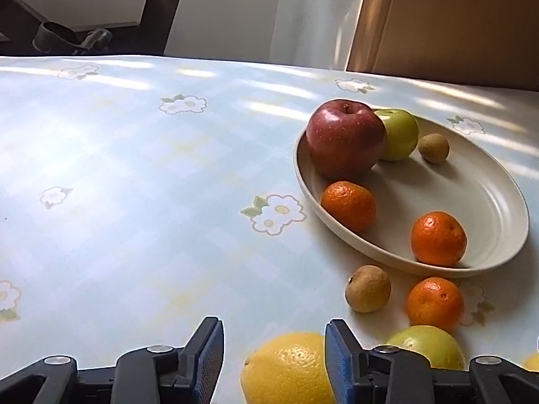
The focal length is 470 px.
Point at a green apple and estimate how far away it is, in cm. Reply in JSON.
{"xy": [403, 127], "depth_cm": 38.2}
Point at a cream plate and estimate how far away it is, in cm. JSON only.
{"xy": [472, 186], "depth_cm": 39.4}
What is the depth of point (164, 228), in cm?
31.4
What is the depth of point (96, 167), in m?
0.35
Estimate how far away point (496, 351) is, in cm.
27.4
